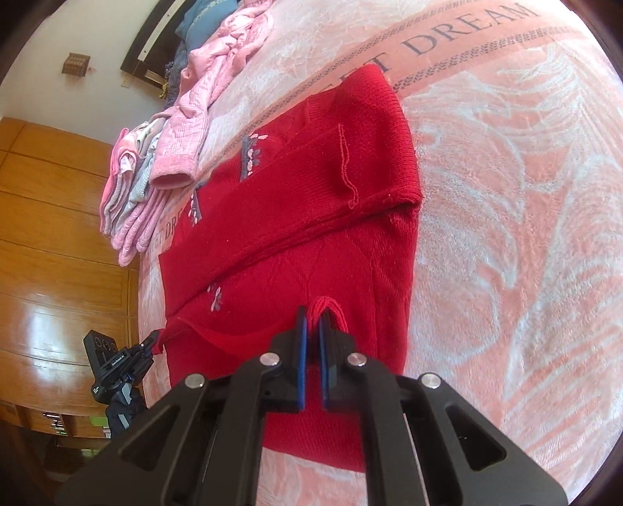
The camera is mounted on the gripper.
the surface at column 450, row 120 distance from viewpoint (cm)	13.4
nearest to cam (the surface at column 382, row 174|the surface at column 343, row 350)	surface at column 343, row 350
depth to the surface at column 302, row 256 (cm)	20.0
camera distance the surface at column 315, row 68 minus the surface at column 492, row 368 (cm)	15.5
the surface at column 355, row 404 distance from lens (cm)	6.5
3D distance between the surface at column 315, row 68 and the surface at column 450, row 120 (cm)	21.9
